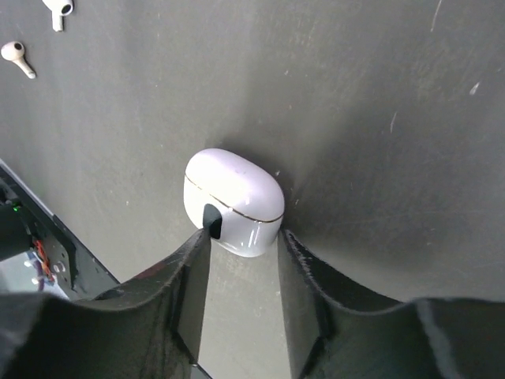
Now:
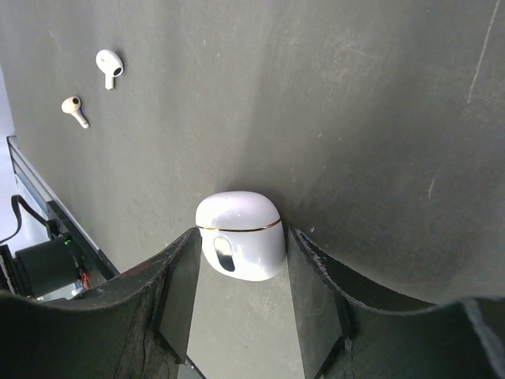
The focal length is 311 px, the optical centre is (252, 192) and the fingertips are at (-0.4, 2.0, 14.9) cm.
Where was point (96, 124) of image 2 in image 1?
[44, 73]
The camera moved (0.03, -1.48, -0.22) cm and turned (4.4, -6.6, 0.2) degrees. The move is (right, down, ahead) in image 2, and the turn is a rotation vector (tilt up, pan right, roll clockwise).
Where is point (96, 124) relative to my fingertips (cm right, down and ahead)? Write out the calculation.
Same point in image 1: (44, 73)
Lens distortion: small
With the camera's turn undone = (44, 73) rotated by (-4.4, 6.6, -0.2) degrees = (96, 107)
Shift in y = 107 - 124 = -17 px
Pixels from centre = 107 - 192 = -85 px
Depth = (focal length * move down - pixels from centre * move ahead) / shift = (311 * (-1.48) - (-85) * (-0.22)) / (-17) = (-460.28 - 18.7) / (-17) = -478.98 / (-17) = 28.2 cm
Right of the camera: about -14.3 cm
Down from the camera: about -6.2 cm
Offset = (right, down, depth) - fingertips = (-14.3, -6.2, 28.2) - (-0.4, 2.0, 14.9) = (-13.9, -8.2, 13.3) cm
Between the fingers? no
